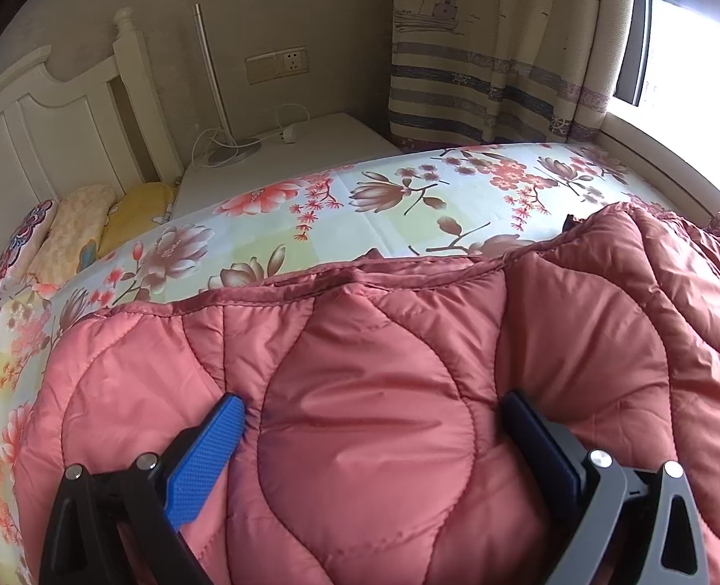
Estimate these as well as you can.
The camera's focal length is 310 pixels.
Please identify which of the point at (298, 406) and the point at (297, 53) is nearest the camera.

The point at (298, 406).

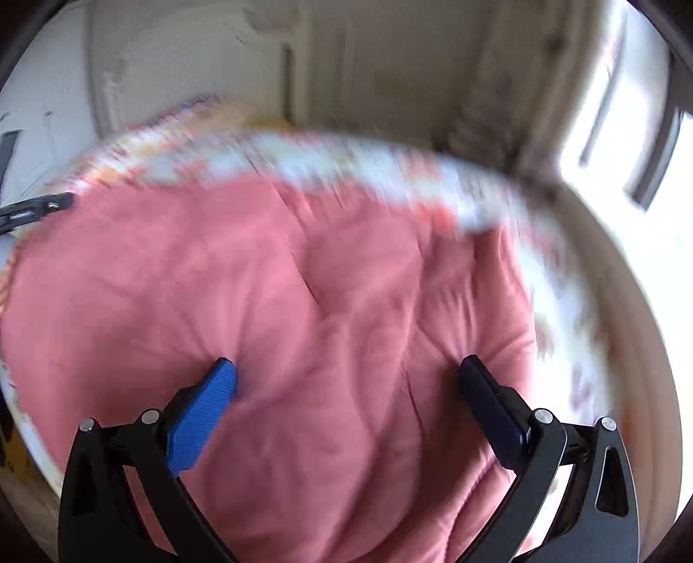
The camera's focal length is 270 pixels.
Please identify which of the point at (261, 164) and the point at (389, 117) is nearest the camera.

The point at (261, 164).

